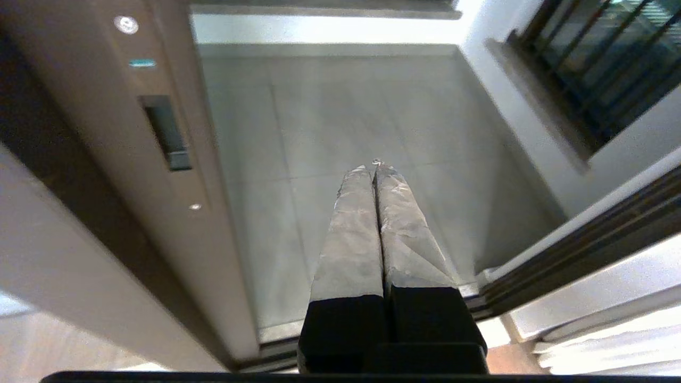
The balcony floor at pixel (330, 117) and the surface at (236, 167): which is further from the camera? the balcony floor at pixel (330, 117)
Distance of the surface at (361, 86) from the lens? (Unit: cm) roughly 201.5 centimeters
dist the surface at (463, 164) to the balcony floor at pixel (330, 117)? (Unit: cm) roughly 74.6 centimeters
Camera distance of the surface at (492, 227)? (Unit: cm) roughly 162.9 centimeters
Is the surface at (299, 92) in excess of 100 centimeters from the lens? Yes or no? yes
